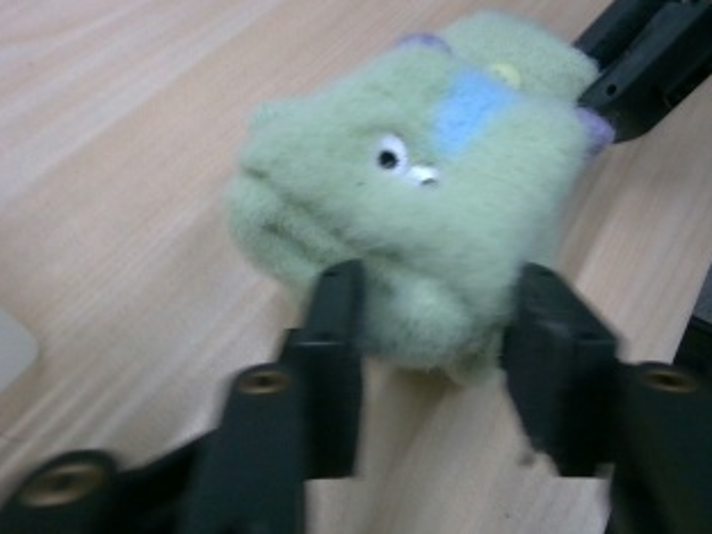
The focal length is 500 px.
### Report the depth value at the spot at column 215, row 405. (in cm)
12.9cm

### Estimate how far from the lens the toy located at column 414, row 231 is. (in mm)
90mm

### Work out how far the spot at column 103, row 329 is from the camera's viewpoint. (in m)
0.139m

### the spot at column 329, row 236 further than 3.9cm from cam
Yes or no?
yes

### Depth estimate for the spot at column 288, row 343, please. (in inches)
2.9in

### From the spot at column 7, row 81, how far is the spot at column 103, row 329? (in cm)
10.9cm

